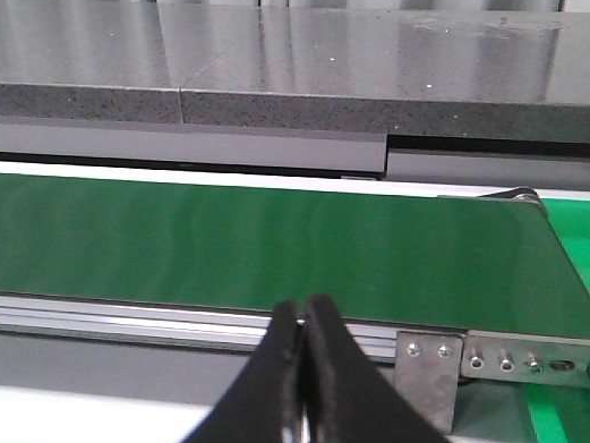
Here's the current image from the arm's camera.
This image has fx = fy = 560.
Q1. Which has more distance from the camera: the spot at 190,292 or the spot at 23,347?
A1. The spot at 23,347 is the more distant one.

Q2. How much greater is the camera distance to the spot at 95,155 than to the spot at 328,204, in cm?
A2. Depth difference is 23.8 cm.

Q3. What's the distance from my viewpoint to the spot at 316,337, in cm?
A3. Around 9.6 cm.

